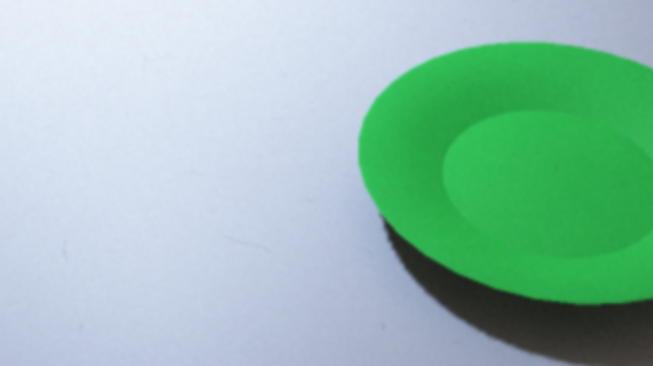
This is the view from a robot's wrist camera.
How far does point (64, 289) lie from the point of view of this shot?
0.415 m

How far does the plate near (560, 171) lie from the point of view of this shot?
0.464 m

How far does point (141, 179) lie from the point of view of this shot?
0.467 m

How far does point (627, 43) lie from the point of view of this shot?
0.557 m

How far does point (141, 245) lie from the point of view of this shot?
0.435 m

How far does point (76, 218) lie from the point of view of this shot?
0.448 m

